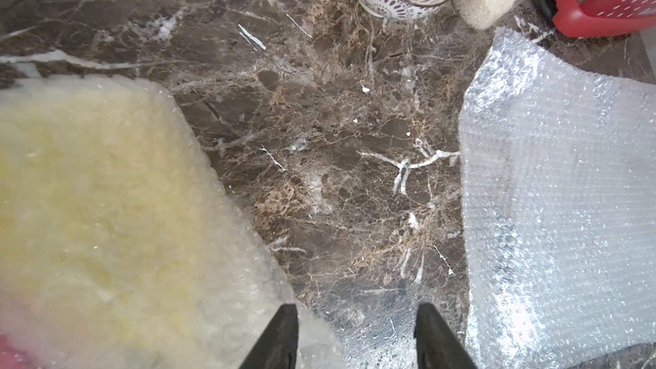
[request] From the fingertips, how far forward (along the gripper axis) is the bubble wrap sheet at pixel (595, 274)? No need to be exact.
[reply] 17 cm
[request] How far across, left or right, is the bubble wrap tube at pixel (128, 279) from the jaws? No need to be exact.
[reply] left: 9 cm
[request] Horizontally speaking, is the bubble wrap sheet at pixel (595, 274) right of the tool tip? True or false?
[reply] true
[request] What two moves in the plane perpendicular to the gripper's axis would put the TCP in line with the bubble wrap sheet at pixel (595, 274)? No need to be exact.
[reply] right: 28 cm, down: 16 cm
